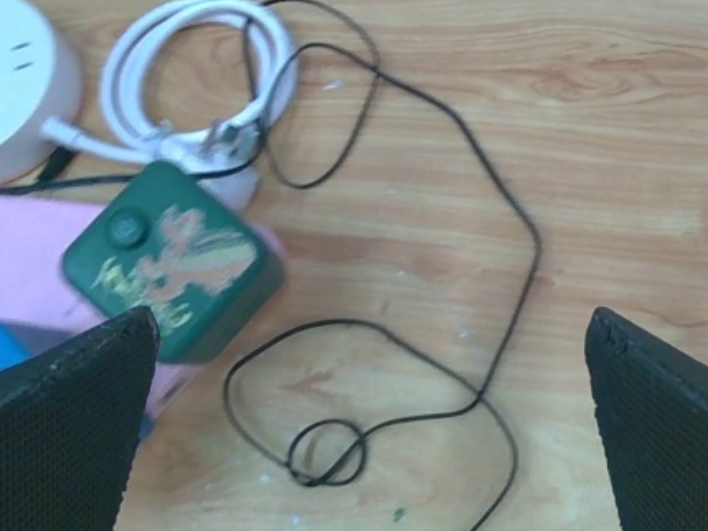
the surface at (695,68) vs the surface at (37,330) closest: the surface at (37,330)
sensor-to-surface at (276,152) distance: 0.354 m
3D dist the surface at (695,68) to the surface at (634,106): 0.036 m
